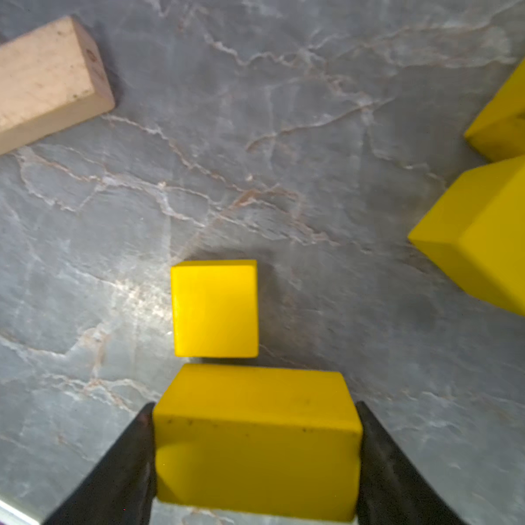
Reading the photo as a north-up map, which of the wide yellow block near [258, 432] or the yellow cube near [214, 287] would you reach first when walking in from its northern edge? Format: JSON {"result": "the yellow cube"}
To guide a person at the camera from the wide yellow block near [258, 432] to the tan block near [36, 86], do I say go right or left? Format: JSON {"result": "left"}
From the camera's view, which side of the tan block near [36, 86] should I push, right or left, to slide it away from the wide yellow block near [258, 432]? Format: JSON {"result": "right"}
